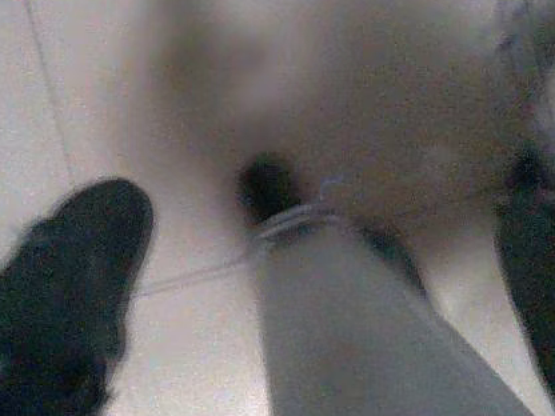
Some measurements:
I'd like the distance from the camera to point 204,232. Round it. 0.61 m
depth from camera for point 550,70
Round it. 0.59 m
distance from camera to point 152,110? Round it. 0.59 m
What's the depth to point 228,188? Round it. 0.60 m
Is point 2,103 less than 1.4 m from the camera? yes
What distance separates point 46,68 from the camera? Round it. 0.58 m
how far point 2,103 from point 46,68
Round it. 0.06 m
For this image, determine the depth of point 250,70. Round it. 0.58 m
